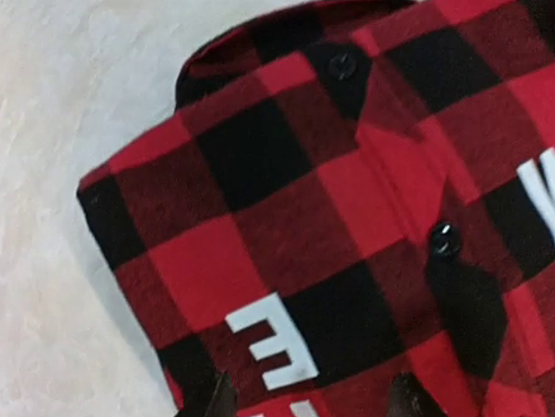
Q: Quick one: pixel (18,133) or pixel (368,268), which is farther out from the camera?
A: pixel (18,133)
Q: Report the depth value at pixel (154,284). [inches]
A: 6.7 in
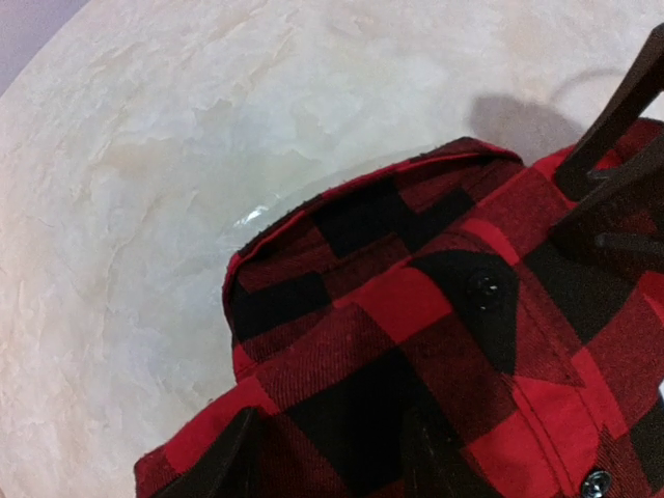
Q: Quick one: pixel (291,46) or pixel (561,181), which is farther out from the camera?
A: pixel (291,46)
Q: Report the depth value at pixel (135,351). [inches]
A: 6.2 in
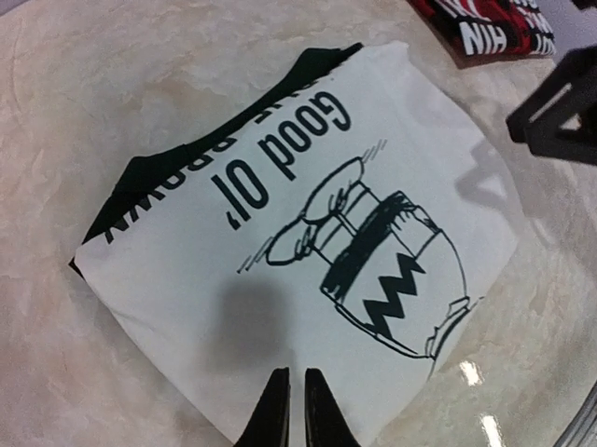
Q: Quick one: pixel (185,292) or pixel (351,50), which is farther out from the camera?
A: pixel (351,50)
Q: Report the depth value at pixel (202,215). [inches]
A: 6.3 in
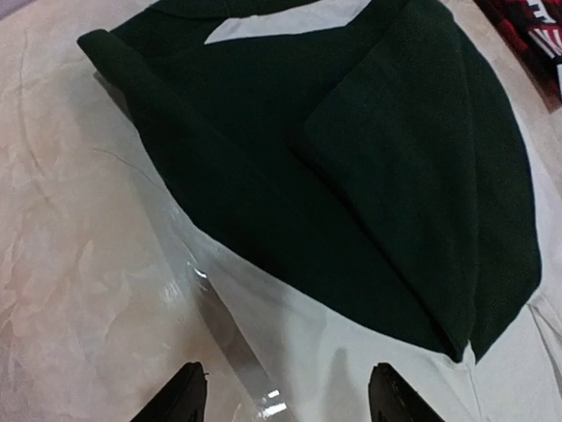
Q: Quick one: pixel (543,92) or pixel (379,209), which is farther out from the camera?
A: pixel (543,92)
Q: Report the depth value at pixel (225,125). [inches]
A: 6.0 in
